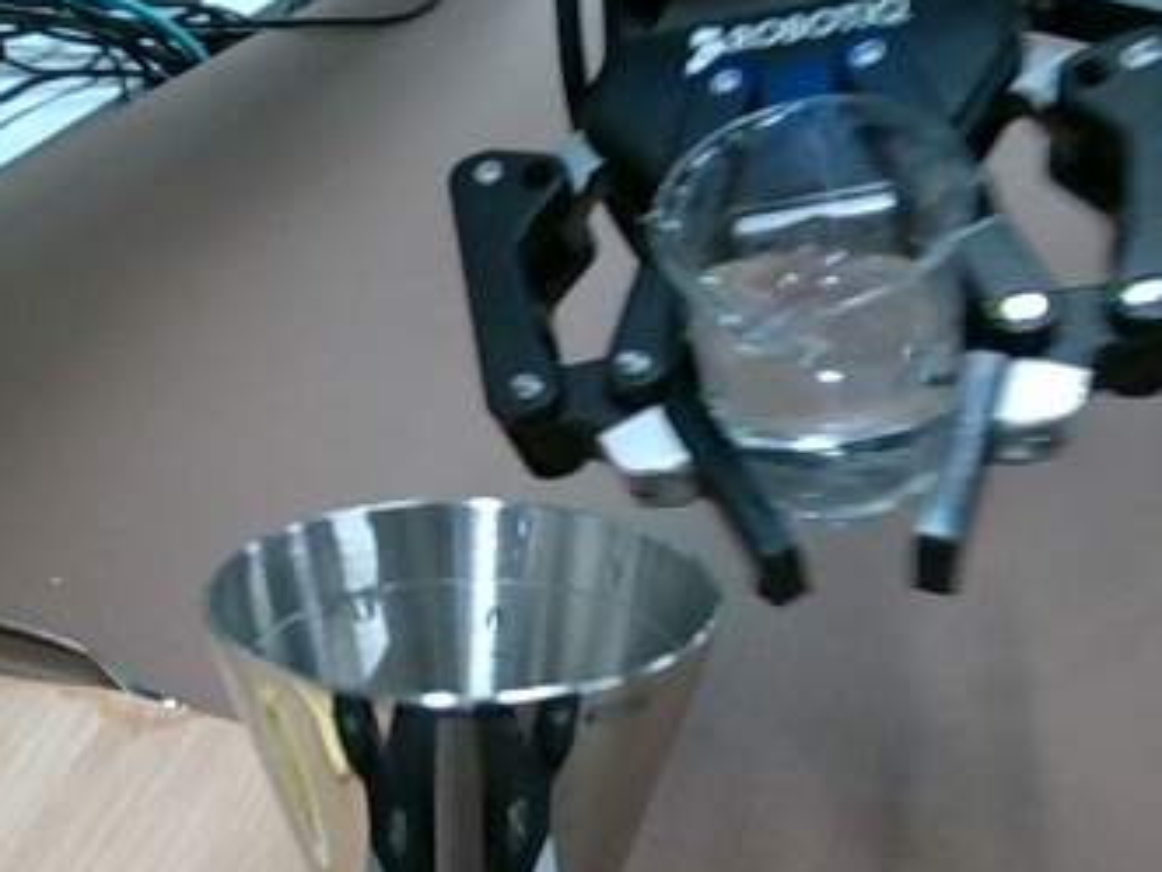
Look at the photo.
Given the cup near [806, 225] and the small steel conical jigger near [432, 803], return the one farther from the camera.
cup
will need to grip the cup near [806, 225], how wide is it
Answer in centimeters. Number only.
4.7
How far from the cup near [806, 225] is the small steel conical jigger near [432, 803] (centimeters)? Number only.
14.5
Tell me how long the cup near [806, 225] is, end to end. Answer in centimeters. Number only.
6.9
